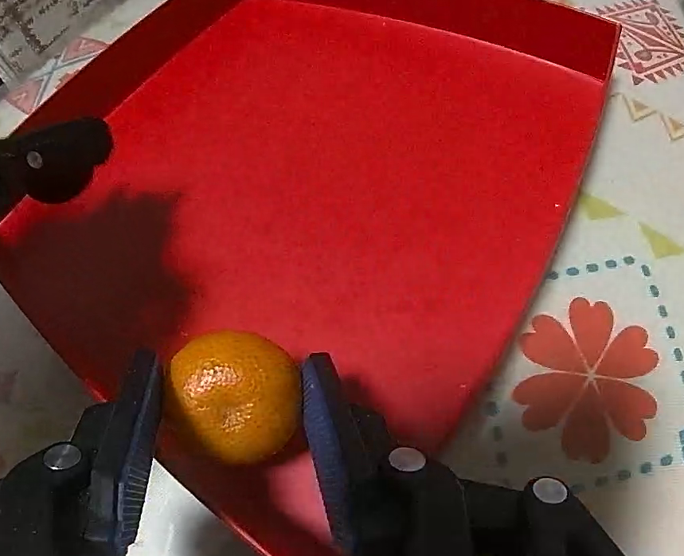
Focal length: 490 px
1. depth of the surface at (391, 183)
18.5 centimetres
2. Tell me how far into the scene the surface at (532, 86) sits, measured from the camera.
20.2 centimetres
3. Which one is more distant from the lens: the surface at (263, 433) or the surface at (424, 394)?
the surface at (424, 394)
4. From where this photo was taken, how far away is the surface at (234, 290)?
17.0 centimetres
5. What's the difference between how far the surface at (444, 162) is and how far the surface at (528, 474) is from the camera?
5.8 centimetres
